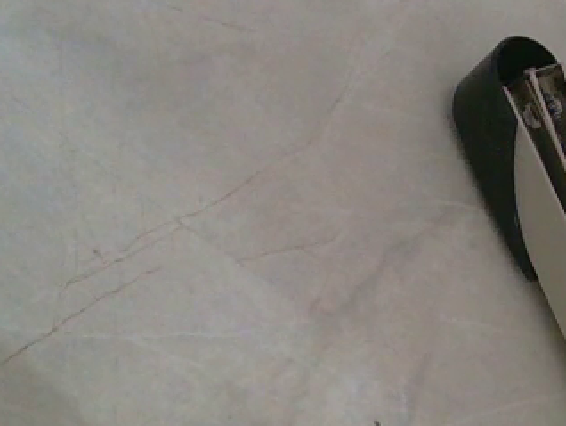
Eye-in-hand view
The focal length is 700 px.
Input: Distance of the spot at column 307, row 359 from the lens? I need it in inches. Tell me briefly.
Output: Somewhere near 6.9 in.
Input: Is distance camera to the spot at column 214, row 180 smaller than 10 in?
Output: Yes
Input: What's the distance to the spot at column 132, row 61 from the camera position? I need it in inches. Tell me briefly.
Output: About 7.0 in.
